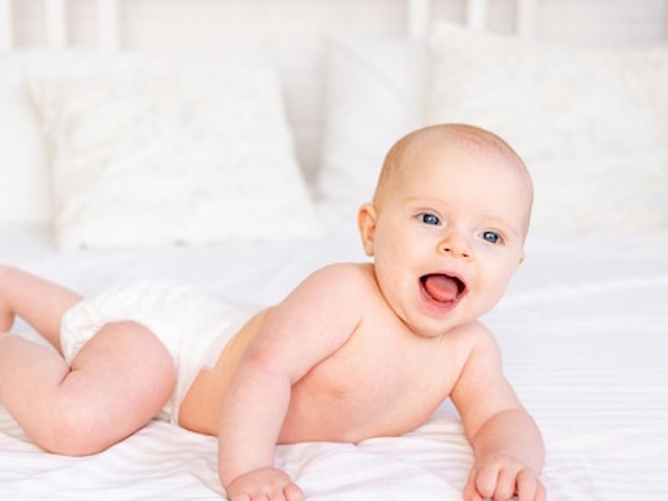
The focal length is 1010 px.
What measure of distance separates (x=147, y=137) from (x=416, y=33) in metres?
0.73

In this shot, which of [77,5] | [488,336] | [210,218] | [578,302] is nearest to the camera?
[488,336]

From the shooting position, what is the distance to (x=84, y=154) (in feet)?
5.96

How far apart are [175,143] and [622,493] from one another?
47.4 inches

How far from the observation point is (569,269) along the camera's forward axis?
1594 mm

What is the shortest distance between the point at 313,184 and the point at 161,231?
67 centimetres

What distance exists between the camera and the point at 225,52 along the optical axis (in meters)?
2.39

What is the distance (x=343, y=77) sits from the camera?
211 cm

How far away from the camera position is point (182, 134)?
1.84 meters

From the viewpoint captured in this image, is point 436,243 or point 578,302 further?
point 578,302

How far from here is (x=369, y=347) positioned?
0.90m

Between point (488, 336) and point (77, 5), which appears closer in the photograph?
point (488, 336)

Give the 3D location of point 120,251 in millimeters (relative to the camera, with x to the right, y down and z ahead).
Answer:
(-362, 1, 1701)

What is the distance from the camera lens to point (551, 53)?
6.56 ft

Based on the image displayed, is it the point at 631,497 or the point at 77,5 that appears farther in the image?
the point at 77,5

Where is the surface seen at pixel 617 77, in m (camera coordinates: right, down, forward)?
(0.55, -0.34, 1.98)

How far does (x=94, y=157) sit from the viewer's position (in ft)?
5.93

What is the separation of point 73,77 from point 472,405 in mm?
1277

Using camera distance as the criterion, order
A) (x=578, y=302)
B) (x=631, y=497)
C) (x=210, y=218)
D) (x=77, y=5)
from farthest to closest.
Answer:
(x=77, y=5) > (x=210, y=218) > (x=578, y=302) > (x=631, y=497)

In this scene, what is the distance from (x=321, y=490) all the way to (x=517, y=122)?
125 cm

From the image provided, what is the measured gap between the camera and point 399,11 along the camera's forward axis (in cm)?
238

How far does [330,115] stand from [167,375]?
1.22 meters

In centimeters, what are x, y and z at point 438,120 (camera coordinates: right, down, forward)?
(20, -25, 197)
